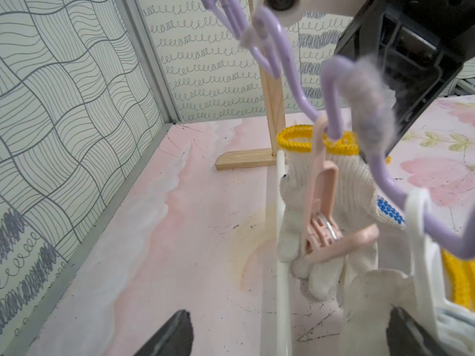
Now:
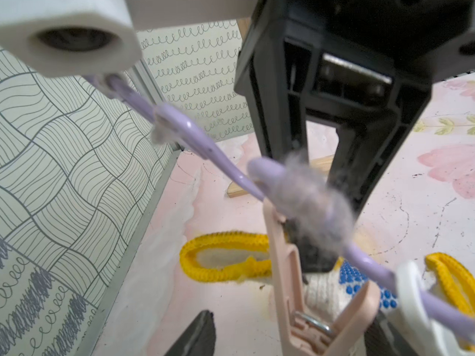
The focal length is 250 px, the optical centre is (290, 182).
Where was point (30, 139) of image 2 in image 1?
[20, 80]
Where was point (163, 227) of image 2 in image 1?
[145, 193]
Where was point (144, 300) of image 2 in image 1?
[118, 258]
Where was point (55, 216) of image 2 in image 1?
[36, 162]
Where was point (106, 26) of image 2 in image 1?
moved
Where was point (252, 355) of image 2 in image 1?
[219, 320]
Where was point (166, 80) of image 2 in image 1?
[167, 50]
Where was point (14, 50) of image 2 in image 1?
moved
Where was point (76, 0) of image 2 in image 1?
moved
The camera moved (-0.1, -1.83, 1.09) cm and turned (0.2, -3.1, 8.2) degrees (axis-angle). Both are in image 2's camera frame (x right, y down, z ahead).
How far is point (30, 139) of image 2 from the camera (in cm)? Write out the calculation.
Match in image 1: (20, 80)
Lens distortion: small, but non-square pixels can throw off triangulation
Depth by eye ≈ 30.0 cm
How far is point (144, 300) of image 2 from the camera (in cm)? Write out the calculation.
Match in image 1: (118, 258)
Lens distortion: small, but non-square pixels can throw off triangulation
Depth by eye ≈ 31.0 cm
